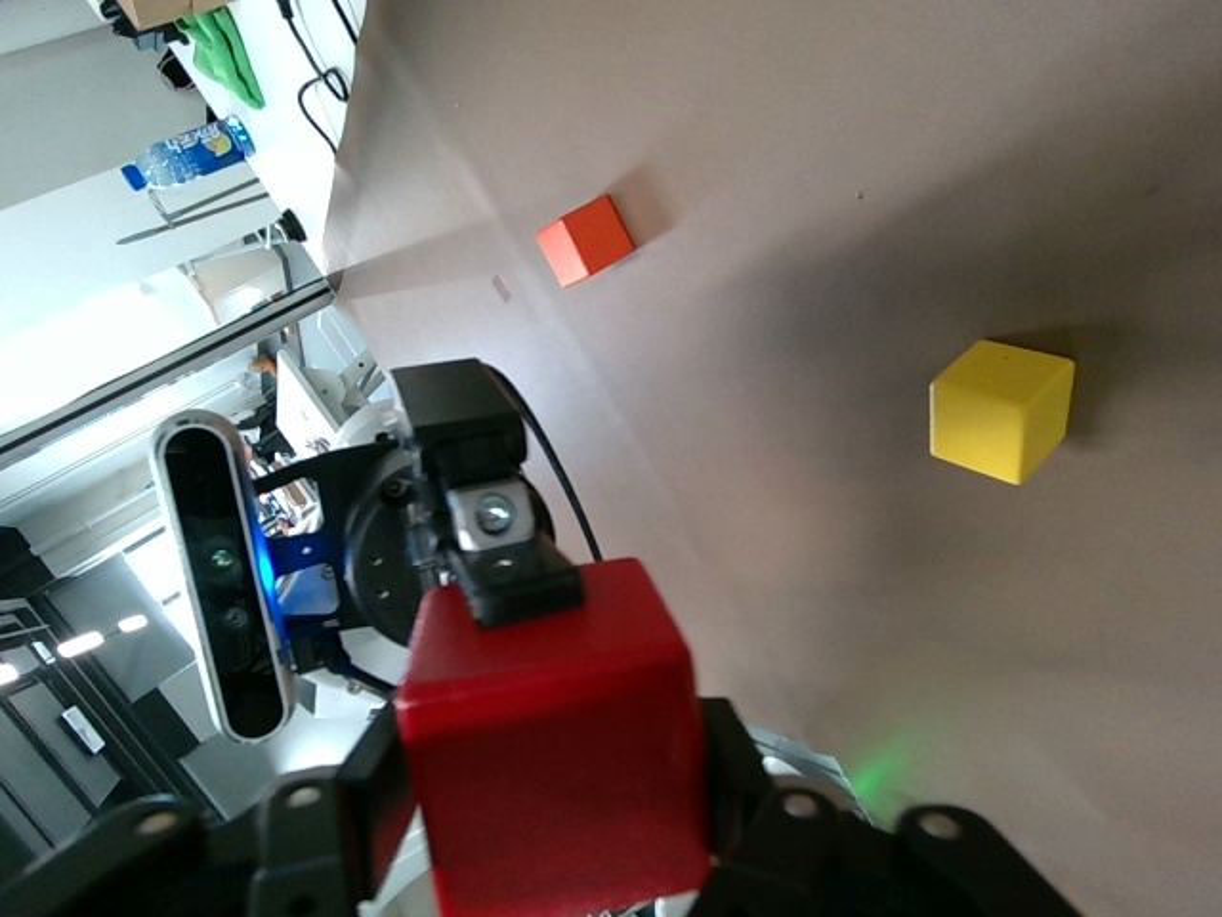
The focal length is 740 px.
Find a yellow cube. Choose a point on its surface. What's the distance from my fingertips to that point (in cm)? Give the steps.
Where the fingertips would meet: at (567, 730), depth ≈ 16.4 cm
Yellow cube: at (1001, 409), depth ≈ 33.8 cm
Forward = object depth − fingertip depth = 33.8 − 16.4 = 17.4 cm
Right of the fingertips ≈ 18.8 cm
Down from the fingertips ≈ -8.4 cm
Distance = √(forward² + right² + down²) = √(17.4² + 18.8² + (-8.4)²) = 27.0 cm
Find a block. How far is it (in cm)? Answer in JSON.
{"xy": [554, 755], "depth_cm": 13.3}
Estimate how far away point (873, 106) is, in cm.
35.9
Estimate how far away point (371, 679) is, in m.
0.33
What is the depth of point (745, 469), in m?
0.62
